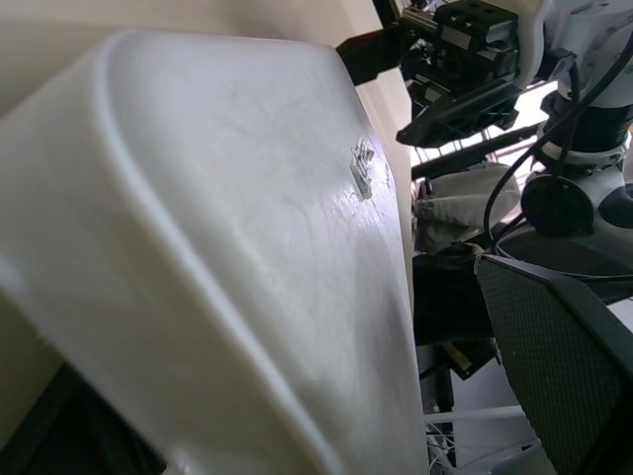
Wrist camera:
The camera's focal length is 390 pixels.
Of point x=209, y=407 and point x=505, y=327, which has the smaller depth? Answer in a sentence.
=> Point x=209, y=407 is nearer.
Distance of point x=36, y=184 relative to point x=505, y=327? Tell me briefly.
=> Roughly 9.3 cm in a straight line.
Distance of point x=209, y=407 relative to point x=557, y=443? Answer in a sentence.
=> I'd say 6.1 cm.
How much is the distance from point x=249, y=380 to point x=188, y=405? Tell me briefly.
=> About 1.2 cm, straight-line.
